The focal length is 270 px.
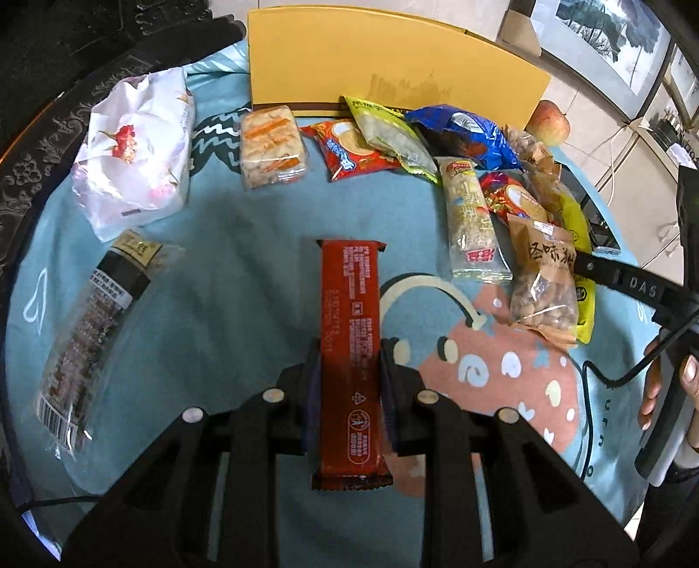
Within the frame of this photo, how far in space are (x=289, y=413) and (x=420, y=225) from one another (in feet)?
0.500

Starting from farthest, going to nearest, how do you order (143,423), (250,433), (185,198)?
1. (185,198)
2. (143,423)
3. (250,433)

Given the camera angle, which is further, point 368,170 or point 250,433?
point 368,170

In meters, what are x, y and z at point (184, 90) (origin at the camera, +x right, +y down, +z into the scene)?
(-0.154, -0.176, 0.169)

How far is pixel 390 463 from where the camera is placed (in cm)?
10.8

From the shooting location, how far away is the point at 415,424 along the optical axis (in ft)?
0.226

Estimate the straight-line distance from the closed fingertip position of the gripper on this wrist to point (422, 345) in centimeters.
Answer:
4.2

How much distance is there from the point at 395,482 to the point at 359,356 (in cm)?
7.0

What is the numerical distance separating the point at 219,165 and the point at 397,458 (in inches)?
9.50

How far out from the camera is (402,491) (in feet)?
0.330

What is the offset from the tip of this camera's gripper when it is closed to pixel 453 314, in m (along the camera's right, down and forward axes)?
(0.063, -0.013, 0.022)

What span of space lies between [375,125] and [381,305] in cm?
13.8

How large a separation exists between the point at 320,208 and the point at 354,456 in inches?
5.96

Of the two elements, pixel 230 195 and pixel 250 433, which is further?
pixel 230 195

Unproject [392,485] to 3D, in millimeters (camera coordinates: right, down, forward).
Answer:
(22, 102, 102)

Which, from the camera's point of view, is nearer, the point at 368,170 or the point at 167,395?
the point at 167,395

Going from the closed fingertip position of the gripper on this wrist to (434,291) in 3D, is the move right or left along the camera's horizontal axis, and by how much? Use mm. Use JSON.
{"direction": "right", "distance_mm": 53}

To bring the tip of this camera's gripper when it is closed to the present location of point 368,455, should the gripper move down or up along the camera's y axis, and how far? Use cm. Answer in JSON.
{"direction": "down", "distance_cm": 3.9}

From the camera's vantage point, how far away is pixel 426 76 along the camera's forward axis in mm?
198

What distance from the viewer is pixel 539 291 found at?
0.144 meters

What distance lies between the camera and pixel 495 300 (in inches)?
6.31

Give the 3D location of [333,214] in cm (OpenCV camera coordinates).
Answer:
(-1.0, -4.4, 17.9)

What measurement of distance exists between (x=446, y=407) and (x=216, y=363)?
0.366 ft

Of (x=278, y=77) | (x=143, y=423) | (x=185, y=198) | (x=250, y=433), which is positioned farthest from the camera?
(x=278, y=77)

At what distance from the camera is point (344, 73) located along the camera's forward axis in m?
0.195

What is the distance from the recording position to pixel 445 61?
181 mm

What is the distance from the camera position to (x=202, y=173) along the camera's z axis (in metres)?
0.189
